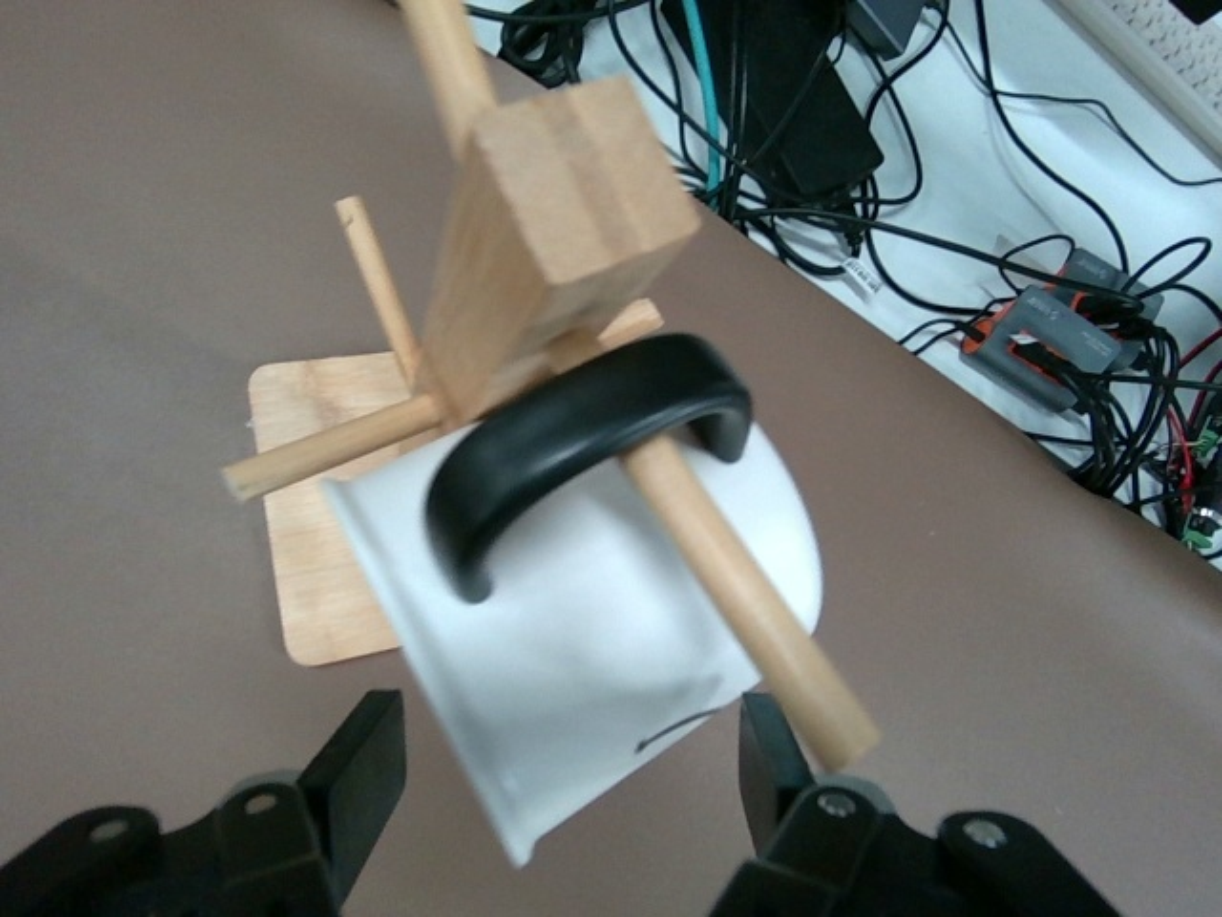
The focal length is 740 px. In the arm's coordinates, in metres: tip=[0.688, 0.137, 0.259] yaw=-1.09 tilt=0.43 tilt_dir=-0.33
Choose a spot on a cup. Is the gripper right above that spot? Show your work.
Cup: pixel (613, 633)
Spot straight below the gripper: (570, 746)
Error right in the picture ~ 0.000 m
Error up in the picture ~ 0.025 m
Picture right, in the arm's axes = (cos(yaw), sin(yaw)) = (cos(-1.09), sin(-1.09)) = (0.462, -0.887)
Picture up, in the arm's axes = (-sin(yaw), cos(yaw)) = (0.887, 0.462)
Move = error right * picture right + error up * picture up = 0.000 * (0.462, -0.887) + 0.025 * (0.887, 0.462) = (0.022, 0.012) m
Goal = tip + move = (0.688, 0.137) + (0.022, 0.012) = (0.710, 0.149) m
Distance to move = sqrt(0.022**2 + 0.012**2) = 0.025 m
Lined up (within 0.02 m)? 0.025 >= 0.02, so no
